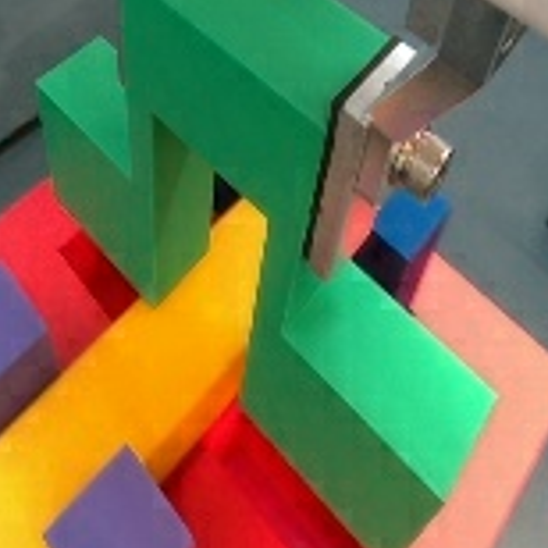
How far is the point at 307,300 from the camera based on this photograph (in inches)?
6.27

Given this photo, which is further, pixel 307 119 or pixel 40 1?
pixel 40 1

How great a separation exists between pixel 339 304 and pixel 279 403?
0.098 ft

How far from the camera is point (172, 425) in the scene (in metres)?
0.187

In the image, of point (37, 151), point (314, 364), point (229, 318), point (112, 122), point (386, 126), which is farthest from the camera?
point (37, 151)

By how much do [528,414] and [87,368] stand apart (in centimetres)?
17.8

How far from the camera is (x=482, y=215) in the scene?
370 millimetres

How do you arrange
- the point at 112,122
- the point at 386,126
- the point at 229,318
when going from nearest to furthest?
the point at 386,126 < the point at 112,122 < the point at 229,318

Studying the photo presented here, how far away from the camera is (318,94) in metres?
0.116

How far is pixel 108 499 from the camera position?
0.151 meters

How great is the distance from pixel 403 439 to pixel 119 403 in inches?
3.70

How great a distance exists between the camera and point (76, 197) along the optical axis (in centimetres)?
20.6

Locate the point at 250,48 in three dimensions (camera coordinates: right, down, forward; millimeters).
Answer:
(-5, -37, 121)

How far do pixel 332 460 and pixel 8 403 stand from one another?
4.17 inches

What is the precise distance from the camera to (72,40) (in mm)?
370

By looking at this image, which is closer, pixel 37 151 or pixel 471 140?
pixel 37 151

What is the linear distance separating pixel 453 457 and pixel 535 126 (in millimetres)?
324

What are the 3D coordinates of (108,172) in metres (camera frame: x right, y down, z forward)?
(-0.055, -0.025, 0.180)

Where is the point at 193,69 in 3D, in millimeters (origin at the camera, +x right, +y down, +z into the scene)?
(-19, -36, 129)

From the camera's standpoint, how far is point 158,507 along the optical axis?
0.498ft

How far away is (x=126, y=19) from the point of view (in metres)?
0.136

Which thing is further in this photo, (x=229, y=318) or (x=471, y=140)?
(x=471, y=140)
